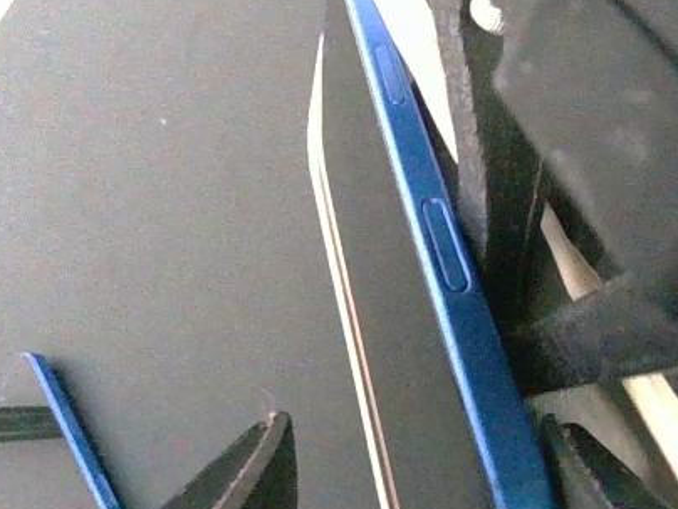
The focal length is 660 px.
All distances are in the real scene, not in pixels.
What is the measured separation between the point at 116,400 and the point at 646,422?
0.257m

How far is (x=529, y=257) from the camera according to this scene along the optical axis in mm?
96

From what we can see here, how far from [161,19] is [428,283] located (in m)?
0.310

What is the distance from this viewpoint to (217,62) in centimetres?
31.4

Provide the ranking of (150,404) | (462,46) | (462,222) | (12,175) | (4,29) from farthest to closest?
(4,29) → (12,175) → (150,404) → (462,222) → (462,46)

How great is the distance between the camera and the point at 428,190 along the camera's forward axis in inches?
4.11

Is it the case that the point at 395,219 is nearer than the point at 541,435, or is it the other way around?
the point at 541,435

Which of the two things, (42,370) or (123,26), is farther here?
(123,26)

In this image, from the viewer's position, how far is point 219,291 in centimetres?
27.2

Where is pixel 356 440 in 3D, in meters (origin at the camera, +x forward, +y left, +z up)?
(0.212, -0.006, -0.059)

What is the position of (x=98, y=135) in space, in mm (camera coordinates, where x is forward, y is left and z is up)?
(367, 128, 64)

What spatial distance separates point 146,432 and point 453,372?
8.63 inches

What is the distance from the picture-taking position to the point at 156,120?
335 mm

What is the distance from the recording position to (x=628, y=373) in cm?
6.2

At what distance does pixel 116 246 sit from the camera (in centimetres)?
32.8

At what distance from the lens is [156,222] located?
312 millimetres

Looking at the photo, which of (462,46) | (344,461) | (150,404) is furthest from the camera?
(150,404)

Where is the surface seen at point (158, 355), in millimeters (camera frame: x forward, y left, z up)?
(287, 75, -42)

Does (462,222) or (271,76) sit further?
(271,76)

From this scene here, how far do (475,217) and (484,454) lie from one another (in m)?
0.032

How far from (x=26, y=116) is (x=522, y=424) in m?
0.425

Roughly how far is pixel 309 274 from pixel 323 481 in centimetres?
7.1

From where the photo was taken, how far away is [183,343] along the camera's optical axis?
0.278 metres
